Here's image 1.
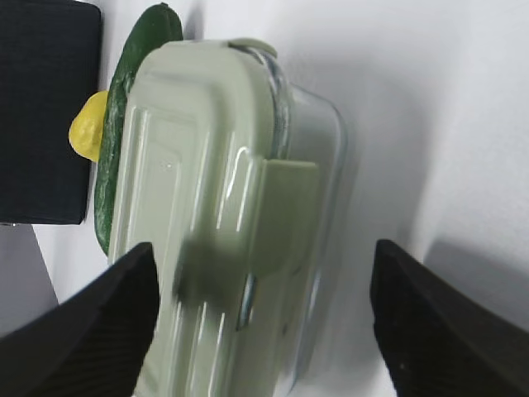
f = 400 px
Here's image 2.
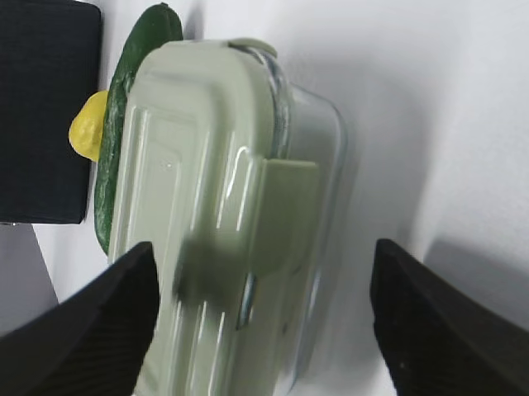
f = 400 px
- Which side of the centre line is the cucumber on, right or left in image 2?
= left
